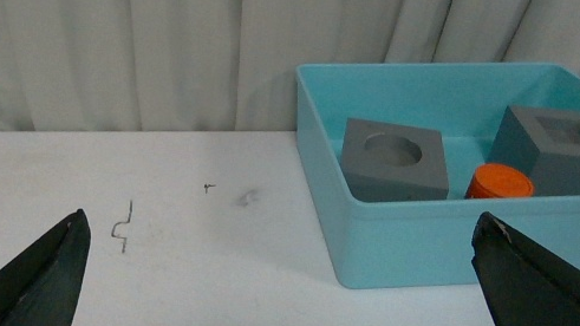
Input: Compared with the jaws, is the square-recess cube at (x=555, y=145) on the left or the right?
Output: I'd say right.
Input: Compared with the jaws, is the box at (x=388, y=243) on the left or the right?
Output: I'd say right.
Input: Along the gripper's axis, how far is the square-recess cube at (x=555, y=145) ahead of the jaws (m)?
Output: Approximately 0.284 meters.
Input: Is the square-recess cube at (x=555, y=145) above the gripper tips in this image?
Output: Yes.
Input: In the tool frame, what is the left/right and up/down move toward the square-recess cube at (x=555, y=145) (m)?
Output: Shift 0.295 meters to the right and 0.169 meters down.
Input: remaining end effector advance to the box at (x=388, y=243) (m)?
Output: 0.184 meters from the fingertips.
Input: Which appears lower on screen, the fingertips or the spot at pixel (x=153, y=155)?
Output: In the picture, the fingertips appear lower than the spot at pixel (x=153, y=155).
